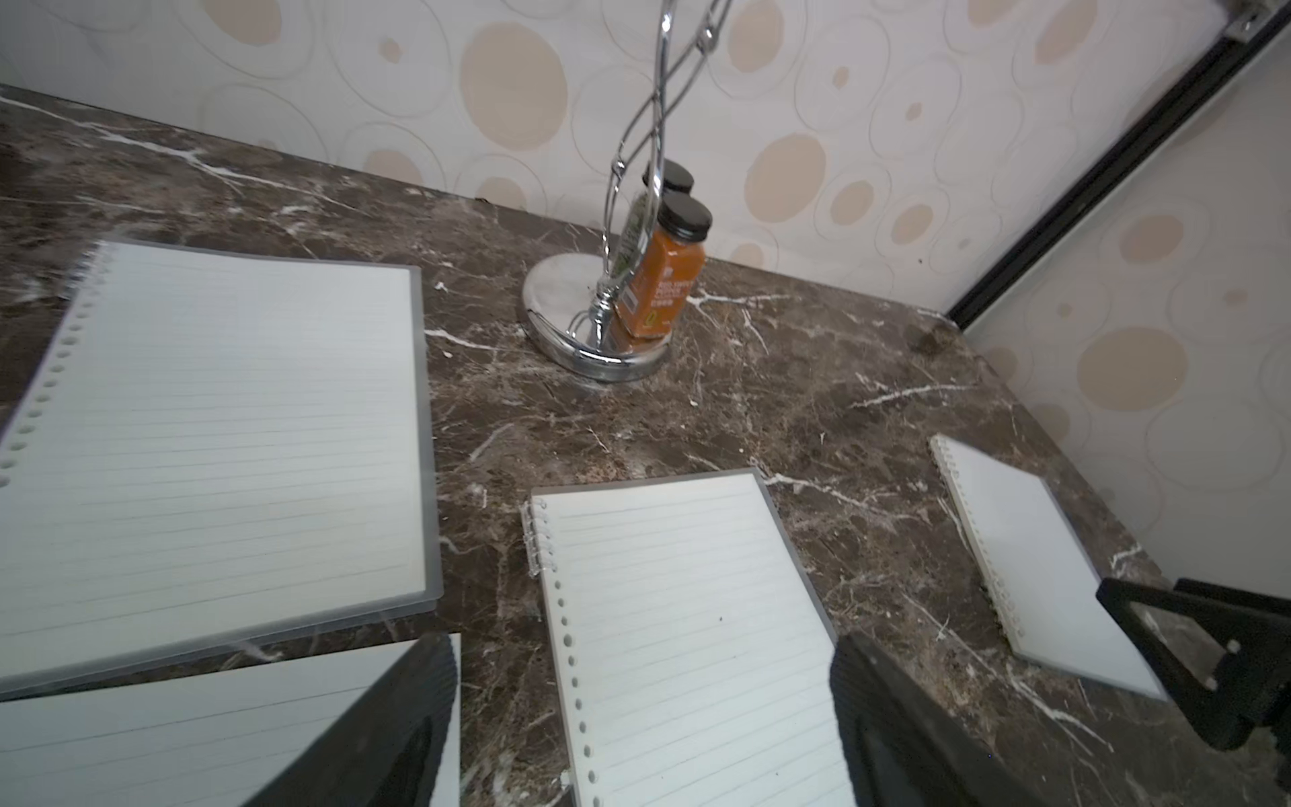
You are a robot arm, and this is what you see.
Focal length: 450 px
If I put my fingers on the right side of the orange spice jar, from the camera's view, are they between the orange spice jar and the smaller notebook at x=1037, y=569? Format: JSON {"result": "yes"}
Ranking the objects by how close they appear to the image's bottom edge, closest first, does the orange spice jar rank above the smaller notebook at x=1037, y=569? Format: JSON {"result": "no"}
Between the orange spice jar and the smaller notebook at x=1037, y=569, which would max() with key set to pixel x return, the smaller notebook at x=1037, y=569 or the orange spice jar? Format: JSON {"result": "the smaller notebook"}
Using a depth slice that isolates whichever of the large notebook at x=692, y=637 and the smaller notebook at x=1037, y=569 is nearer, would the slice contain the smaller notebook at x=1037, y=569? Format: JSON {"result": "no"}
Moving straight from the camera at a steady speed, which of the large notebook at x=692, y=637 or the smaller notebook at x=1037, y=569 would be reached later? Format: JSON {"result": "the smaller notebook"}
